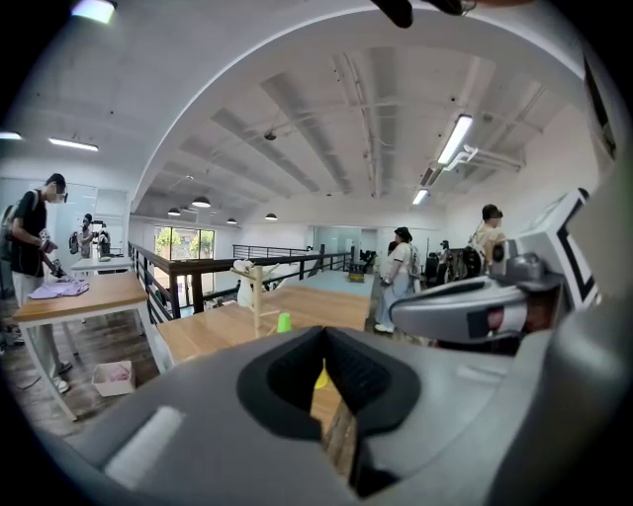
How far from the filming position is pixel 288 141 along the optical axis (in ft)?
10.670

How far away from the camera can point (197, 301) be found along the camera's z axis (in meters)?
0.772

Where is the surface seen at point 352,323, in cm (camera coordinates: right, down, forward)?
(17.2, 38.6, 74.2)

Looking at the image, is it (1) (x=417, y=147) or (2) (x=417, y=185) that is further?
(2) (x=417, y=185)

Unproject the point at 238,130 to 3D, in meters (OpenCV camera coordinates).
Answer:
(-1.875, -2.787, 2.632)

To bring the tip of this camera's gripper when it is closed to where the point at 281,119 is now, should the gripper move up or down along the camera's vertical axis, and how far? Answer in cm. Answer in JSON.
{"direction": "up", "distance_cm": 272.5}

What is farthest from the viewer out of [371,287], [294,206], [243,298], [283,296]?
[294,206]

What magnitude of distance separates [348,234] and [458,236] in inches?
160.83

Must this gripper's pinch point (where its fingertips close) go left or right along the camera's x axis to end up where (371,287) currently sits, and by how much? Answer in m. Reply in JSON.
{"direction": "right", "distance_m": 0.552}

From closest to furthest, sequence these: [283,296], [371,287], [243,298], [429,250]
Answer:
[243,298] → [283,296] → [371,287] → [429,250]

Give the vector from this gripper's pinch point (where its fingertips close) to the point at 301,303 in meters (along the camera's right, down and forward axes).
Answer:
(-0.140, 0.310, 0.886)

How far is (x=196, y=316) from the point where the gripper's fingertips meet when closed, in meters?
0.876

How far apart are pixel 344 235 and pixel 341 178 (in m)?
2.369

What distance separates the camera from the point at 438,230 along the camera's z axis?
488.7 cm

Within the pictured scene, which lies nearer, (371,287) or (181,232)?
(371,287)

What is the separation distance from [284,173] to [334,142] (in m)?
2.404

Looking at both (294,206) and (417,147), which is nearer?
(417,147)

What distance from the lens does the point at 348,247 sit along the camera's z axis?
6.266 metres

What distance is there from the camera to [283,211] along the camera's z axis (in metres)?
6.807

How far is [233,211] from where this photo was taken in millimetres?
6798

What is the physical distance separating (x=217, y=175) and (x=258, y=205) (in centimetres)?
283.4

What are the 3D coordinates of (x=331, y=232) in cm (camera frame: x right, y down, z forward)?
(50.6, -82.5, 647.2)

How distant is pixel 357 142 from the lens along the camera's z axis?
2.981 m

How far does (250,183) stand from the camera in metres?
5.363

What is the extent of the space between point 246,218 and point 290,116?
20.083 ft

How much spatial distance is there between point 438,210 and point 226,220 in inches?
371.56

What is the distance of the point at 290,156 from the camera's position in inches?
155.73
